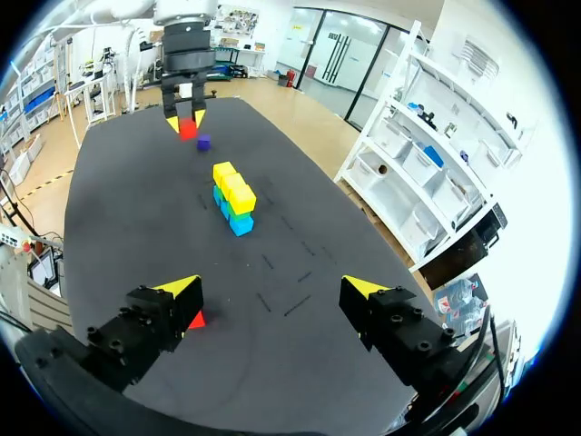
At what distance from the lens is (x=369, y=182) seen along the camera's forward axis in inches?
59.24

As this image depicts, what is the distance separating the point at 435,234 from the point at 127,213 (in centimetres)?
181.2

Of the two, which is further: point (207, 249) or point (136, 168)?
point (136, 168)

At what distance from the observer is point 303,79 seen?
3.510 m

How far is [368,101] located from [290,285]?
11.741 feet

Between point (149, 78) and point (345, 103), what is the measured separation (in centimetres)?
385.5

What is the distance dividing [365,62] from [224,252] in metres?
3.724

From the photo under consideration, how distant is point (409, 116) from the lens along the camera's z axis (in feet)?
3.407

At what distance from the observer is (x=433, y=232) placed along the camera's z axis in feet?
3.871

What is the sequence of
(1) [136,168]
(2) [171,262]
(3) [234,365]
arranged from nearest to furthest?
(3) [234,365]
(2) [171,262]
(1) [136,168]

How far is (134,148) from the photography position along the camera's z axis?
1.307ft

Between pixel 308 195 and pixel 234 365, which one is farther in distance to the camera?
pixel 308 195

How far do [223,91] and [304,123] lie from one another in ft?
5.026

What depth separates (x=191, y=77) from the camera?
8.64 inches

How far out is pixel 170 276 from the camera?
254 mm

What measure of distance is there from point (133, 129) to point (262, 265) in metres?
0.578

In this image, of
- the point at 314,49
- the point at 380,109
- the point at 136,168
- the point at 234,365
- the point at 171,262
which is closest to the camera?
the point at 234,365

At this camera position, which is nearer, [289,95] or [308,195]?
[308,195]

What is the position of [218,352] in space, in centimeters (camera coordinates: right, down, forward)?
(-8.3, 19.9, 20.6)

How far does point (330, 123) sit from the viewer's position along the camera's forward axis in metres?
2.885

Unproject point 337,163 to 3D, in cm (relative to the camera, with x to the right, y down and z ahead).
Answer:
(68.3, -54.0, 207.3)

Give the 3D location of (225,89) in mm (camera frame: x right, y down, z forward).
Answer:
(-916, -2155, 2813)

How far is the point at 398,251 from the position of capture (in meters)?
1.458
